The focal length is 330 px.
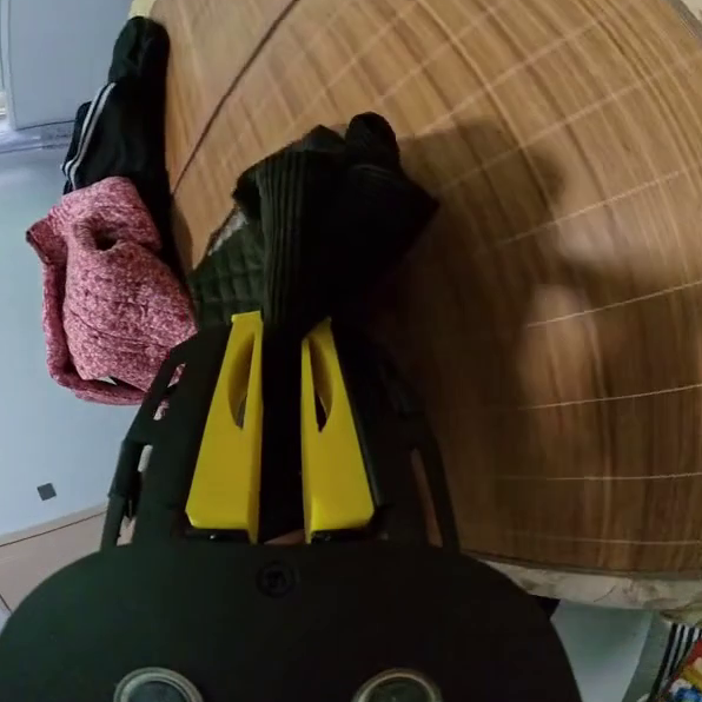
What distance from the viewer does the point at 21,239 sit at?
4.843 feet

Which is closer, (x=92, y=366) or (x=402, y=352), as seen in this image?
(x=402, y=352)

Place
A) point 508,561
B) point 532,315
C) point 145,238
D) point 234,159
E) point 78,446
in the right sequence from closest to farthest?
point 532,315, point 508,561, point 234,159, point 145,238, point 78,446

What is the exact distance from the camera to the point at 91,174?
0.600 meters

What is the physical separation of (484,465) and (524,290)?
0.562 feet

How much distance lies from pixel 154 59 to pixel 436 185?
31.24 inches

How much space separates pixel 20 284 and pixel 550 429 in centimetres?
281.4

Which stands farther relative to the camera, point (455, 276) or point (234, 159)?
point (234, 159)

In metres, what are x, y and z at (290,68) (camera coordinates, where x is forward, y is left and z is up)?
(0.318, 0.060, 0.355)

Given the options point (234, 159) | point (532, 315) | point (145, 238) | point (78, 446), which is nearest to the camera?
point (532, 315)

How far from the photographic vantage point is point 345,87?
285 mm

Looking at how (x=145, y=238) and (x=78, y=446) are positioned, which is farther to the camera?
(x=78, y=446)

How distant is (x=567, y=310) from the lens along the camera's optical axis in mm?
226

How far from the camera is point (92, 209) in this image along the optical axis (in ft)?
1.844

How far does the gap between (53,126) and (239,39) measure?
7.793ft

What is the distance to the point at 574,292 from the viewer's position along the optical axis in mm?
219

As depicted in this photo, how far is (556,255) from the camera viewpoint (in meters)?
0.220

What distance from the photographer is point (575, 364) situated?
0.232m

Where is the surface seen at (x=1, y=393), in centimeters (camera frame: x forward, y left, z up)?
(141.0, 236.7, -35.1)

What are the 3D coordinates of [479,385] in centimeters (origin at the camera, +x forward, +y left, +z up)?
(29.4, -11.9, -3.2)

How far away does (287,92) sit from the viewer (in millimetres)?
336

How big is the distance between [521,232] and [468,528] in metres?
0.304

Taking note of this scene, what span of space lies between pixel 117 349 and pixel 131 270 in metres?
0.230
